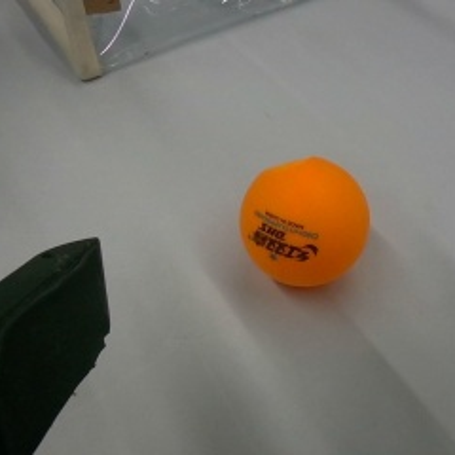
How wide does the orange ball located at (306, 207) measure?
3.6 cm.
